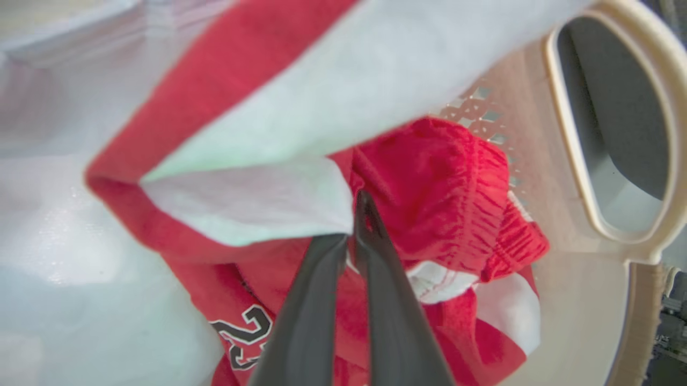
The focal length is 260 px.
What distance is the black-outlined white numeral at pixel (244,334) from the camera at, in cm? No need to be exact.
12 cm.
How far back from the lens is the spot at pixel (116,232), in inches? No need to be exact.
5 in.
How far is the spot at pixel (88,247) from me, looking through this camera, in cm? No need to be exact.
11 cm.
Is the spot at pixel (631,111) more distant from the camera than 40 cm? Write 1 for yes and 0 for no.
0
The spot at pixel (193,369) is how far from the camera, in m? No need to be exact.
0.13 m.
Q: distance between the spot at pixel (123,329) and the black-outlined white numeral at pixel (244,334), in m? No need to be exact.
0.06 m.
